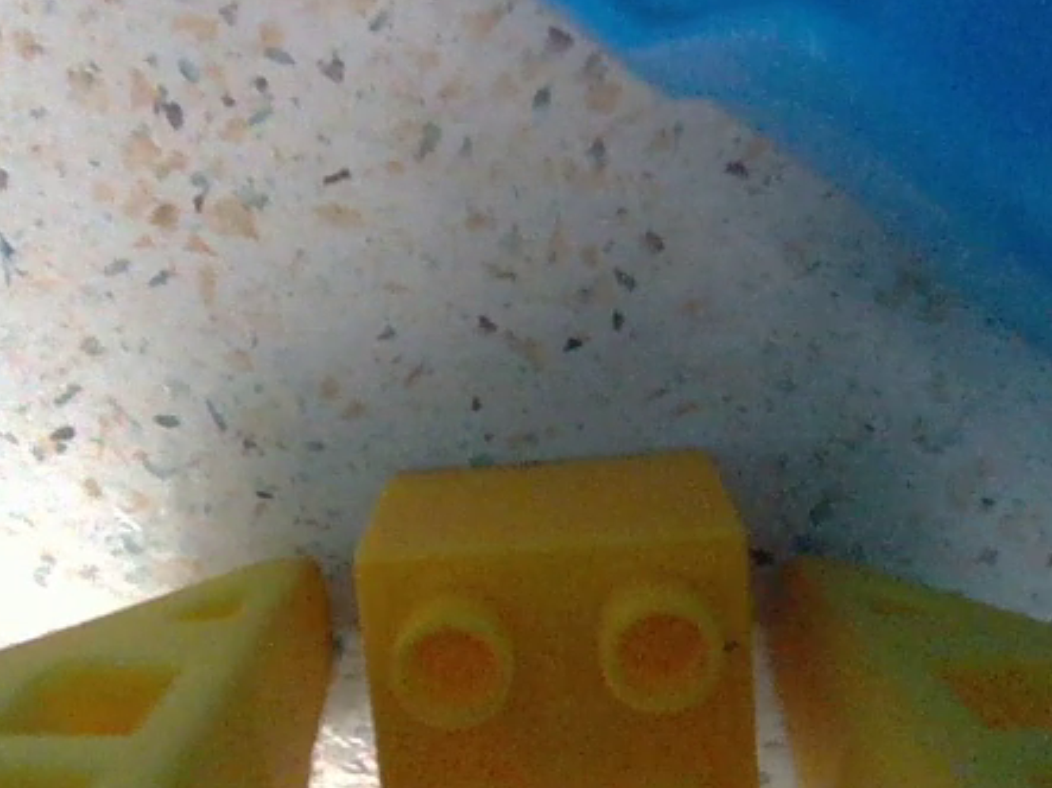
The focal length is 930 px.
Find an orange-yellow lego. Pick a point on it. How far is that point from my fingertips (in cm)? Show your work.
Where the fingertips would meet: at (549, 606), depth ~ 9.3 cm
Orange-yellow lego: at (556, 608), depth ~ 7.3 cm
Ahead = object depth - fingertip depth = 7.3 - 9.3 = -2.0 cm
Right of the fingertips ~ 0.0 cm
Down from the fingertips ~ -0.7 cm
Total distance = sqrt(ahead**2 + right**2 + down**2) = sqrt((-2.0)**2 + 0.0**2 + (-0.7)**2) = 2.1 cm
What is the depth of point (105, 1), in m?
0.086
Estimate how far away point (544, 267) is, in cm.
8.9
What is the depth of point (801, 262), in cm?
8.9
